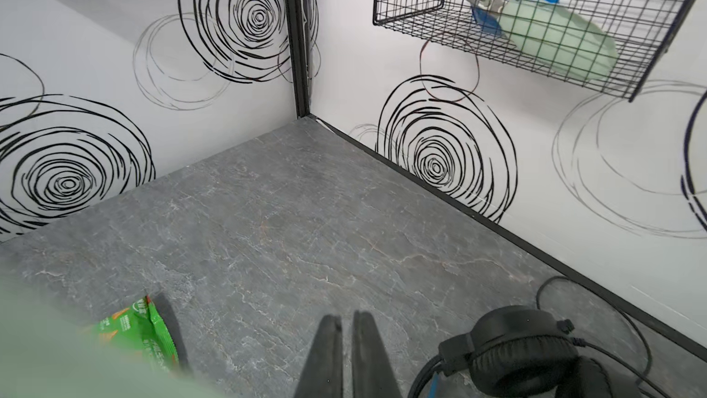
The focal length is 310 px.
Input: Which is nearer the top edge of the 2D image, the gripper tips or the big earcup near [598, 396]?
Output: The gripper tips.
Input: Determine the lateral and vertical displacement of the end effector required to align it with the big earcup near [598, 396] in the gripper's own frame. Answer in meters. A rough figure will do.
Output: Right by 0.21 meters; down by 0.19 meters.
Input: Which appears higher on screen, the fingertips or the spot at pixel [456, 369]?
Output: The fingertips.
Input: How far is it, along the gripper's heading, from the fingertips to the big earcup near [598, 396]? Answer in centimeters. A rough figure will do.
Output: About 8 centimeters.
